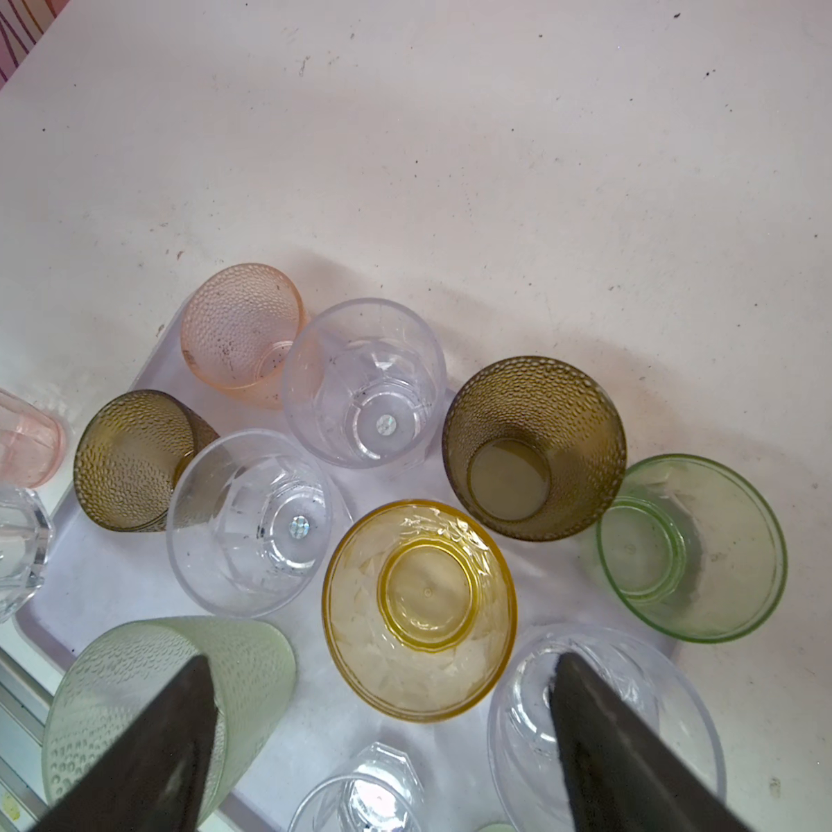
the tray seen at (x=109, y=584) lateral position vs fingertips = 7.1 inches left
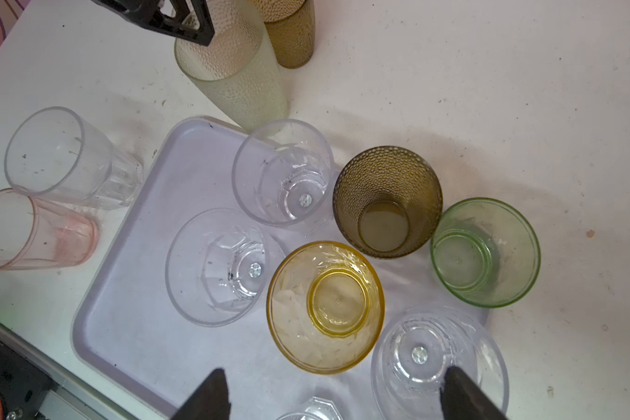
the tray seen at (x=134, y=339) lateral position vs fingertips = 7.9 inches left
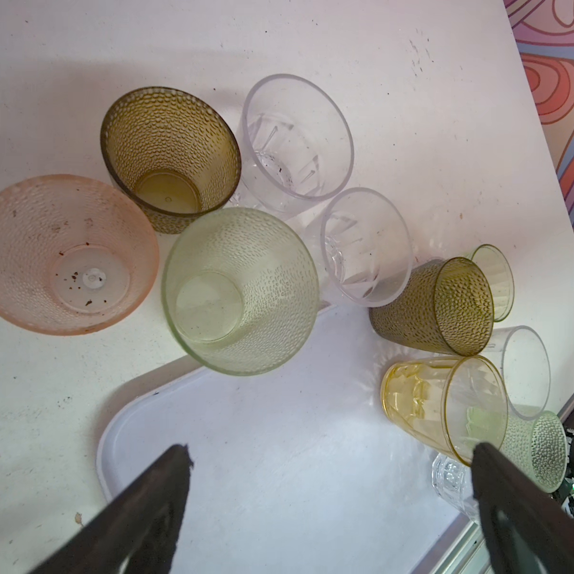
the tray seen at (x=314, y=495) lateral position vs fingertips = 0.5 inches left
